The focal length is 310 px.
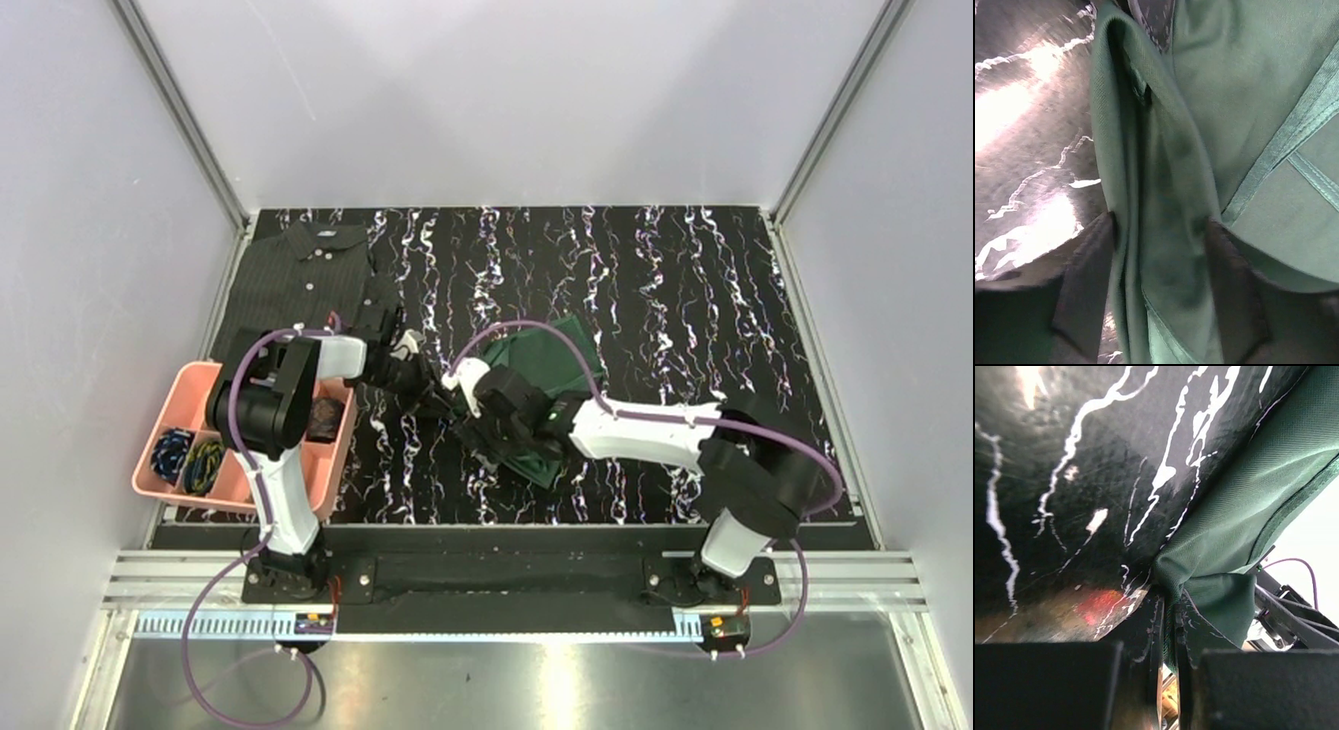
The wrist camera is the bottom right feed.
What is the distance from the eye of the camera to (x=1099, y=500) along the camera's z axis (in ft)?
0.22

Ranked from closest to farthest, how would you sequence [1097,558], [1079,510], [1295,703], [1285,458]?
[1295,703], [1079,510], [1097,558], [1285,458]

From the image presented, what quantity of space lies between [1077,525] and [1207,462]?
0.05 m

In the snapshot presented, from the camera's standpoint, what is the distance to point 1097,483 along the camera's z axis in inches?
2.41

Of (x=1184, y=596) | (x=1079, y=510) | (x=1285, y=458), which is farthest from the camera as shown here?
(x=1184, y=596)

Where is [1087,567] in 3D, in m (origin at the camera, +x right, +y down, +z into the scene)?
(-0.019, 0.005, 0.084)

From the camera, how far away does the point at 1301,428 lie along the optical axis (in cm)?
10.2

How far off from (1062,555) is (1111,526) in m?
0.01

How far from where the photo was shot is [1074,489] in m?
0.06

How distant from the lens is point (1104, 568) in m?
0.09

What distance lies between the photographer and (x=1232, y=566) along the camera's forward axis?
0.18 metres

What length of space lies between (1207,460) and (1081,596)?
57 mm

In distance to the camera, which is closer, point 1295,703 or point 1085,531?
point 1295,703

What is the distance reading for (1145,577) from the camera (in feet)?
0.43

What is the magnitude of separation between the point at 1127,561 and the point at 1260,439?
63 mm

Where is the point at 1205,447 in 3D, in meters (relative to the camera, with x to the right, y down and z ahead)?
(0.013, -0.028, 0.085)

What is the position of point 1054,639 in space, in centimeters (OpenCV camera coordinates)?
(-3.4, 3.0, 10.4)

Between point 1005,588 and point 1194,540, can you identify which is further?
point 1194,540

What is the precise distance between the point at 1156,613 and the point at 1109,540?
35 mm

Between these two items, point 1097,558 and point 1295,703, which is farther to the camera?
point 1097,558

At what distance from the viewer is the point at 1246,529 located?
0.16m

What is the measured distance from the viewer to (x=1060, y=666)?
0.115ft

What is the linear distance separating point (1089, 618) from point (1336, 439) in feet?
0.36
